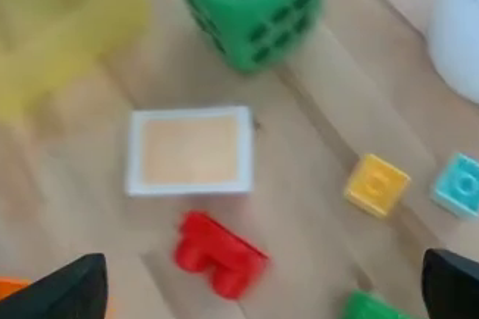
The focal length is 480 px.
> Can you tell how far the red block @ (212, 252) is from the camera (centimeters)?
Looks like 32.4 cm.
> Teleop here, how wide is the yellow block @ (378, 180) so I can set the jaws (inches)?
I'd put it at 1.3 in.
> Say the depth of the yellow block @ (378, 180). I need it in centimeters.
Roughly 32.7 cm.
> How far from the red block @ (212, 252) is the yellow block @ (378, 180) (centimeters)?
approx 12.3 cm
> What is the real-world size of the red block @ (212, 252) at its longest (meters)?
Roughly 0.059 m.
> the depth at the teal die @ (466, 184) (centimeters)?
I'd estimate 31.9 cm.
